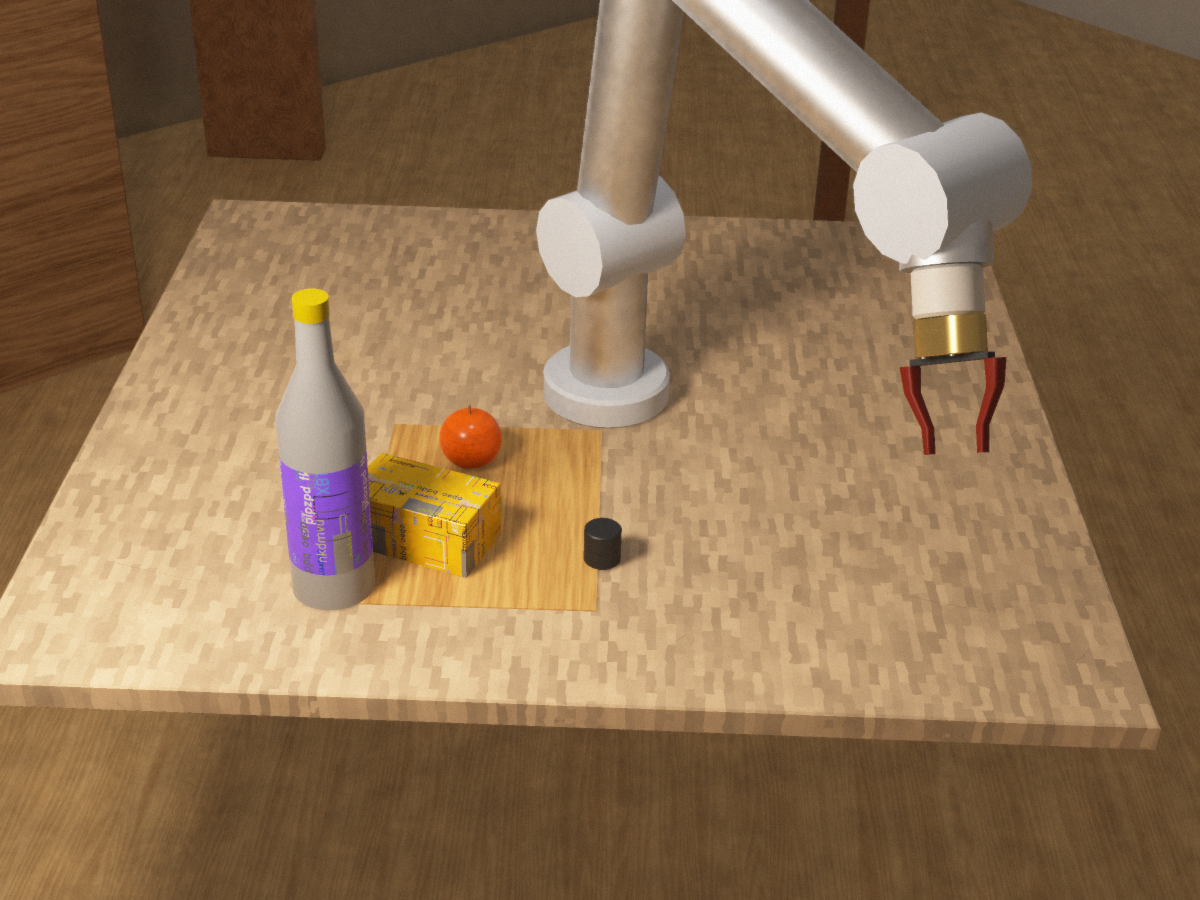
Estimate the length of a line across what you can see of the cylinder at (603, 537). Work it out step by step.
Physical span ≈ 4.8 cm
Edge pixels: (603, 518), (603, 569)
Apparent span = 569 − 518 = 51 px
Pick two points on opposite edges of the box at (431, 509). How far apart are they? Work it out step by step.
Physical span ≈ 9.4 cm
Edge pixels: (417, 563), (442, 468)
Apparent span = √((442 − 417)² + (563 − 468)²) = 98 px
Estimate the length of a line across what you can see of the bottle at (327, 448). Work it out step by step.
Physical span ≈ 7.3 cm
Edge pixels: (279, 453), (365, 445)
Apparent span = √((365 − 279)² + (453 − 445)²) = 86 px
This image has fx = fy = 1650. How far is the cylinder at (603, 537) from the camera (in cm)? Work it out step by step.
Distance = focal length × physical span / apparent span = 1650 × 4.8 / 51 = 155.3 cm
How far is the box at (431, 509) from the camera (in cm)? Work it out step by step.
Distance = focal length × physical span / apparent span = 1650 × 9.4 / 98 = 158.3 cm
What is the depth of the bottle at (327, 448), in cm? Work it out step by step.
Distance = focal length × physical span / apparent span = 1650 × 7.3 / 86 = 140.1 cm
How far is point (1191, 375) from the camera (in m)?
3.279
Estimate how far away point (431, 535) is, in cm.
153.1
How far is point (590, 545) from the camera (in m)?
1.546
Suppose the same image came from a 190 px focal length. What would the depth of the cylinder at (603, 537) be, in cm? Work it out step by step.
Distance = focal length × physical span / apparent span = 190 × 4.8 / 51 = 17.9 cm
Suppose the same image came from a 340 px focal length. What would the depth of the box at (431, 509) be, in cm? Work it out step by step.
Distance = focal length × physical span / apparent span = 340 × 9.4 / 98 = 32.6 cm
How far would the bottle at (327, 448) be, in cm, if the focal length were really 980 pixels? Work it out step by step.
Distance = focal length × physical span / apparent span = 980 × 7.3 / 86 = 83.2 cm
